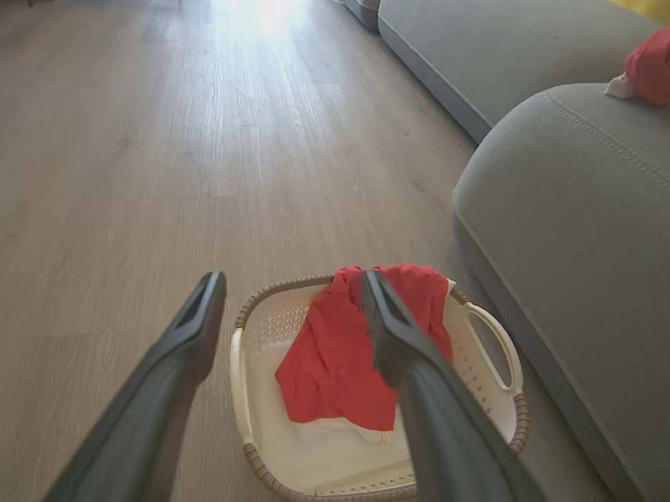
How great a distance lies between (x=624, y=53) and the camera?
2.205 feet

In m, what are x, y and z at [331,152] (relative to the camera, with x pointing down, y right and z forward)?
(-0.266, -0.013, 0.914)

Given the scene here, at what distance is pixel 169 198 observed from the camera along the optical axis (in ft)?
2.306

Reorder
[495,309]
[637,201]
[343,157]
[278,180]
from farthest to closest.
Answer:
1. [343,157]
2. [278,180]
3. [495,309]
4. [637,201]

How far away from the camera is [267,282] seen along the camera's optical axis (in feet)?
1.977

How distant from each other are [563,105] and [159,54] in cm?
133.5

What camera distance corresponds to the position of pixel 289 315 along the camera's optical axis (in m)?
0.440

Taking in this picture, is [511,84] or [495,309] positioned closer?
[495,309]

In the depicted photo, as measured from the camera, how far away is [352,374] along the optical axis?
0.427m

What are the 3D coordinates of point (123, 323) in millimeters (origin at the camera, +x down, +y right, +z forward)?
(115, -331, 505)

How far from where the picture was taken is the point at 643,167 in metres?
0.381

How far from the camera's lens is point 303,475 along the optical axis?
38.6cm

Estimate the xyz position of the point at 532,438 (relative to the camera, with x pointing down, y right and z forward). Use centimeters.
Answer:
(26.6, 27.9, 50.8)

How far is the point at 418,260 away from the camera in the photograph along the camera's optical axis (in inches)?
27.40

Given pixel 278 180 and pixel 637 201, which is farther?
pixel 278 180

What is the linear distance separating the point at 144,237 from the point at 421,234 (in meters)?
0.562

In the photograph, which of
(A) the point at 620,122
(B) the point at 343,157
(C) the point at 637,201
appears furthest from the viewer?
(B) the point at 343,157

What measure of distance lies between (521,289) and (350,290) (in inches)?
9.93

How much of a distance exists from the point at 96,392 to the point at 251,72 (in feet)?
3.704

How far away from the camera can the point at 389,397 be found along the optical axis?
43.7 cm

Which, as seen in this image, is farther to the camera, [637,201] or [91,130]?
[91,130]

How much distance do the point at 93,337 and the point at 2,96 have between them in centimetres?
94.3

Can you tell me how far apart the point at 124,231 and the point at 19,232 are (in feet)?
0.648
